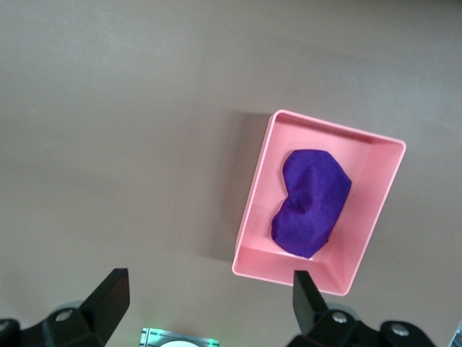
Question: Work out how far left or right the cloth seen at (311, 202) is from the claw.
Answer: Looks like 175 millimeters right.

Question: What's the along-axis gap between the gripper tips and the cloth seen at (311, 202)?
Answer: The cloth seen at (311, 202): 403 millimeters.

